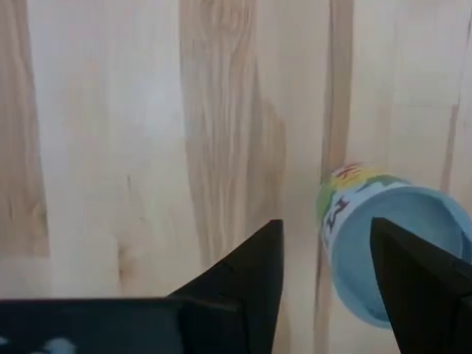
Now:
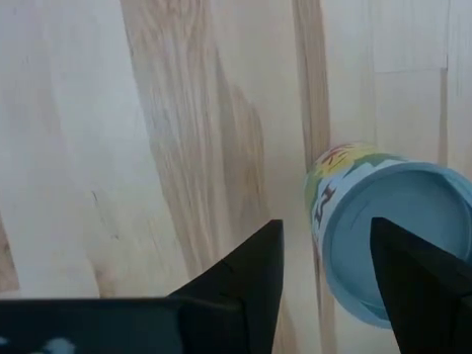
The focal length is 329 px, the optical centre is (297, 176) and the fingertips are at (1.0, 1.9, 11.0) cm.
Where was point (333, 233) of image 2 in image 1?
[343, 239]
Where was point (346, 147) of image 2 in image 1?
[360, 166]
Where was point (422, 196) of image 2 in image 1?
[423, 219]
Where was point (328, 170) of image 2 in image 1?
[342, 184]
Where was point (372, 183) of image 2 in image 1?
[381, 200]
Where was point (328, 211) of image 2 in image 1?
[340, 220]
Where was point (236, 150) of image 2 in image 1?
[261, 156]
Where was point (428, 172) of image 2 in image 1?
[431, 197]
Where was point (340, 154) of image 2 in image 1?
[354, 171]
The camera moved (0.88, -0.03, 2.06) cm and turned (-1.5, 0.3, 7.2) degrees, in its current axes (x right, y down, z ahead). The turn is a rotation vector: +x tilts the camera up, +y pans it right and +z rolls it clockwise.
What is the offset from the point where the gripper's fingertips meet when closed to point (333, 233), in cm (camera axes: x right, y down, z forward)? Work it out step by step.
In image 1: (343, 239)
Lens distortion: small
With the camera's turn undone = (343, 239) rotated by (1.5, -0.3, -7.2) degrees = (348, 224)
Parallax in x = 348 − 333 = 15 px
Pixels from centre = 348 − 297 = 51 px
Depth = (focal length × move right − pixels from centre × move ahead) / parallax = (329 × 0.88 − 51 × 2.06) / 15 = (289.52 − 105.06) / 15 = 184.46 / 15 = 12.3 cm
Right of the camera = (x − centre x) × depth / focal length = (333 − 297) × 12.3 / 329 = 1.3 cm
Down from the camera = (y − centre y) × depth / focal length = (233 − 176) × 12.3 / 329 = 2.1 cm
Offset = (right, down, depth) − fingertips = (1.3, 2.1, 12.3) − (1.0, 1.9, 11.0) = (0.3, 0.2, 1.3) cm
Between the fingers? maybe
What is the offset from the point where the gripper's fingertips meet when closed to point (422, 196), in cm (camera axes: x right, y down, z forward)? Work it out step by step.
In image 1: (423, 219)
Lens distortion: small
With the camera's turn undone = (423, 219) rotated by (1.5, -0.3, -7.2) degrees = (425, 194)
Parallax in x = 425 − 422 = 3 px, too small to triangulate
Estimated depth ≈ 13.0 cm
Right of the camera = (x − centre x) × depth / focal length = (422 − 297) × 13.0 / 329 = 4.9 cm
Down from the camera = (y − centre y) × depth / focal length = (196 − 176) × 13.0 / 329 = 0.8 cm
Offset = (right, down, depth) − fingertips = (4.9, 0.8, 13.0) − (1.0, 1.9, 11.0) = (3.9, -1.1, 2.0) cm
Between the fingers? no
